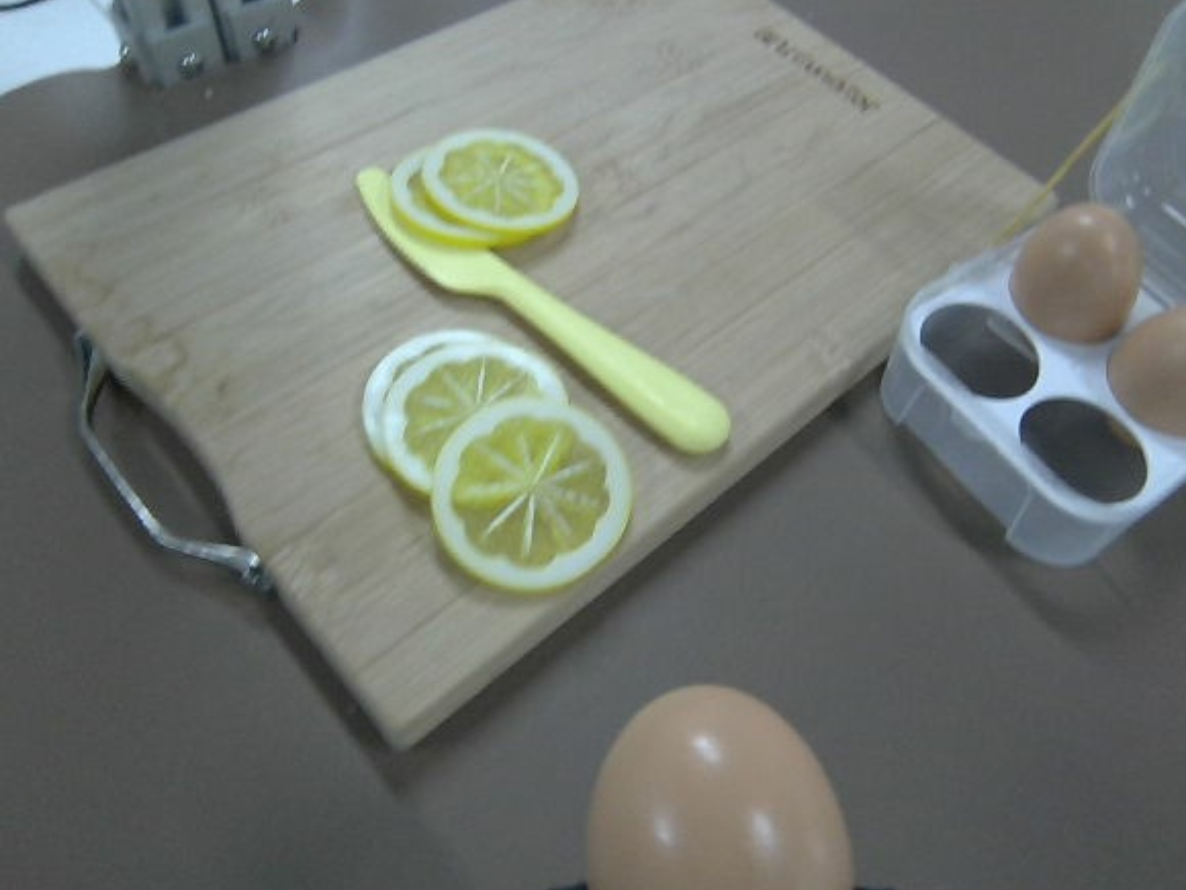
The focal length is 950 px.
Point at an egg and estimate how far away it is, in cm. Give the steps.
Location: (716, 811)
Edge pixels: (591, 798), (835, 798)
Size in the image = 835 - 591 = 244 px
Physical size ≈ 4.0 cm
Distance from the camera = focal length · physical size / size in the image = 950 · 4.0 / 244 = 15.6 cm
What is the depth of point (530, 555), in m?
0.275
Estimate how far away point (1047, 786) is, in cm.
26.9
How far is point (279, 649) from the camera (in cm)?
26.8
